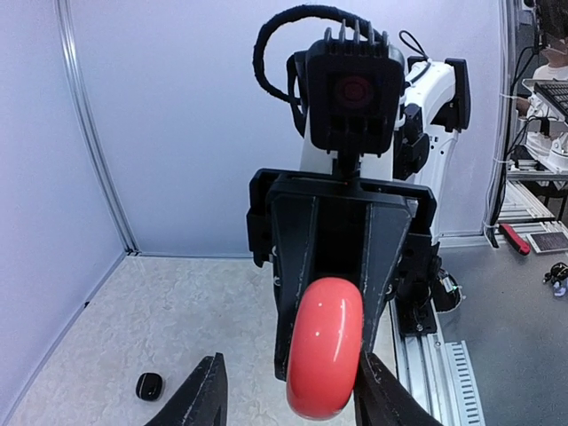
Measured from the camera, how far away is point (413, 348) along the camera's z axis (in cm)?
47.4

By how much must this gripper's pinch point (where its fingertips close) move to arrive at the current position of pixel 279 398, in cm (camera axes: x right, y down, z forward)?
(-1.0, 23.8, 33.9)

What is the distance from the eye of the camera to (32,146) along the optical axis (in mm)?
542

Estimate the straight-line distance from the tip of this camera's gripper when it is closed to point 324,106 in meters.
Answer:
0.095

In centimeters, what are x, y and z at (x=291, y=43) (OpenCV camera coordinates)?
(1.3, -34.4, 57.0)

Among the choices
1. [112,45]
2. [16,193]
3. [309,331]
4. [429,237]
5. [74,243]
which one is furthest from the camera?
[74,243]

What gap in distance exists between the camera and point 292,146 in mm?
683

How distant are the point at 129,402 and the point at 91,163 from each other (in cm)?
62.3

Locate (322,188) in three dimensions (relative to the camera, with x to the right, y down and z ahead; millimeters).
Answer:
(18, -12, 154)

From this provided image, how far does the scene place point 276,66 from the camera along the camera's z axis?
0.598 m

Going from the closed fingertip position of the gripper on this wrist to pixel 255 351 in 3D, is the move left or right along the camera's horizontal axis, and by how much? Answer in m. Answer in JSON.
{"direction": "left", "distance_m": 0.054}

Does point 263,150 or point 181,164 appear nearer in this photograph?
point 263,150

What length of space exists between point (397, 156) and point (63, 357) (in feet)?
2.376

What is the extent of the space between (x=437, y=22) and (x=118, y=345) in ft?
3.036

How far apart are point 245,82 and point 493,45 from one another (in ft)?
1.789

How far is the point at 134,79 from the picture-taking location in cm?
64.5

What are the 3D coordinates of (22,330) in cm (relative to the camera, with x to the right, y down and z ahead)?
(-57.1, 25.5, 48.0)

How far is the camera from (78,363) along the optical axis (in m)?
0.498

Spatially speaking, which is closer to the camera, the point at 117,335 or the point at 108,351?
the point at 108,351

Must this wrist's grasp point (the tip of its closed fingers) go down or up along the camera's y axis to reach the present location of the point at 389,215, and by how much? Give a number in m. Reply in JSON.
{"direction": "up", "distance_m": 0.050}

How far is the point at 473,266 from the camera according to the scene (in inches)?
24.24

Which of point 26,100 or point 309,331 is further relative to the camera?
point 26,100

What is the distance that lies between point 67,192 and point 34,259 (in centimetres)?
19.5

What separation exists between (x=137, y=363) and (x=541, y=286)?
85.3cm

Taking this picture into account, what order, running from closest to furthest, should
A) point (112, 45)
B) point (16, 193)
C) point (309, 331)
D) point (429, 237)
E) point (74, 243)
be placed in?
1. point (309, 331)
2. point (429, 237)
3. point (16, 193)
4. point (112, 45)
5. point (74, 243)

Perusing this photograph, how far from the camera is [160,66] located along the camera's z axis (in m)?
0.623

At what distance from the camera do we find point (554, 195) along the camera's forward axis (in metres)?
1.093
